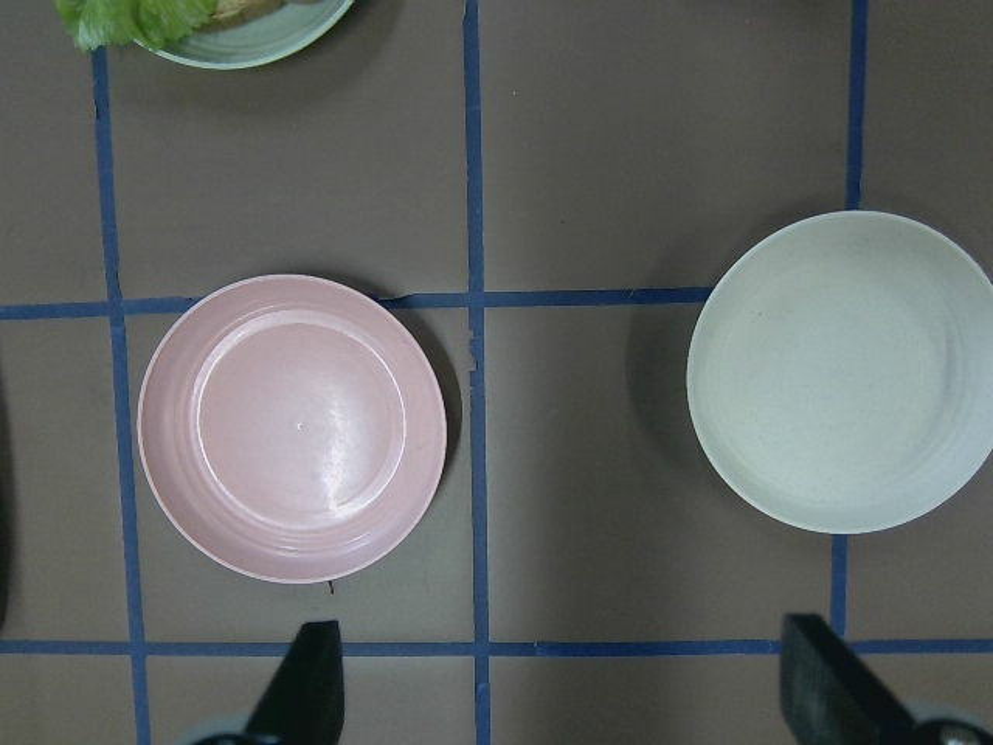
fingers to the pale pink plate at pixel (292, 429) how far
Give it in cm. 36.2cm
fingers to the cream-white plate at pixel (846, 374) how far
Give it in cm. 37.6cm
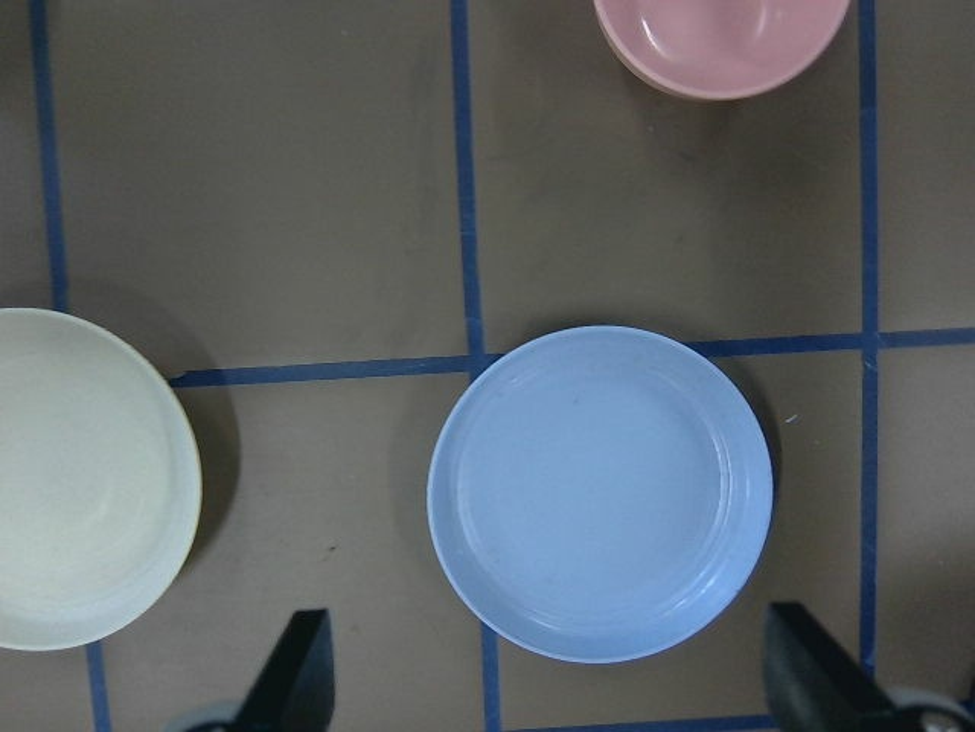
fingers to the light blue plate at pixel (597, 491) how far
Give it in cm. 27.8cm
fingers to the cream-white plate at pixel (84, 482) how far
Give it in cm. 36.9cm
